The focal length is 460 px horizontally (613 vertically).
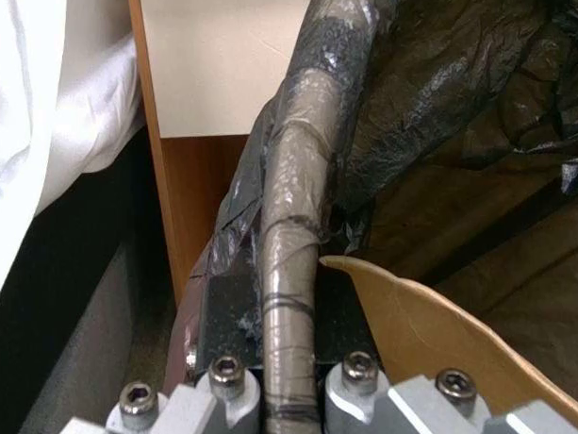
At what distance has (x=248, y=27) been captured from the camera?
1.548ft

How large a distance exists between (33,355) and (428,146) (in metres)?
0.328

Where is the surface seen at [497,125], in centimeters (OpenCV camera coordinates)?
(9.1, -3.0, 21.4)

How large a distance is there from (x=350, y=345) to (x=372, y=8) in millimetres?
72

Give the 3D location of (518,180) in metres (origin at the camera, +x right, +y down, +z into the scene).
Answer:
(0.104, -0.012, 0.223)

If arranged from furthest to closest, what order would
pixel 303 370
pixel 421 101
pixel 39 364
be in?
pixel 39 364 → pixel 421 101 → pixel 303 370

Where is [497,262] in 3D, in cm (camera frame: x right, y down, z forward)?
(10.0, 1.7, 23.5)

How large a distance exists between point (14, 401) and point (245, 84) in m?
0.316

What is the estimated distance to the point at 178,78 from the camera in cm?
48.6

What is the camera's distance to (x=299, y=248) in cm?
11.2

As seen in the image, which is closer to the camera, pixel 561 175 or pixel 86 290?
pixel 561 175

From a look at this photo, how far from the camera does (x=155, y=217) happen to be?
2.202ft

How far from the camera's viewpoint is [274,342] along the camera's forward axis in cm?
10.5

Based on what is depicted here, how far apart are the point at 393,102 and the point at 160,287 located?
0.584m

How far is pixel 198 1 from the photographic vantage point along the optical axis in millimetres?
459

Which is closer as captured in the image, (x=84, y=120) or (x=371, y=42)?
(x=371, y=42)

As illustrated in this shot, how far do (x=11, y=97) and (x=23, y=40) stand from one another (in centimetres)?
2.2

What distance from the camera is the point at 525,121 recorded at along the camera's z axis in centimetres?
21.3

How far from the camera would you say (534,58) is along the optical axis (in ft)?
0.650

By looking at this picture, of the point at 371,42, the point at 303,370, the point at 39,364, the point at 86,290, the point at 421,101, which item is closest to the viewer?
the point at 303,370

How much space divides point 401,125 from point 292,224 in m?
0.094

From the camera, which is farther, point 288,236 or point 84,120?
point 84,120

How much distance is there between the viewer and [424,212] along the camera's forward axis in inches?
9.02
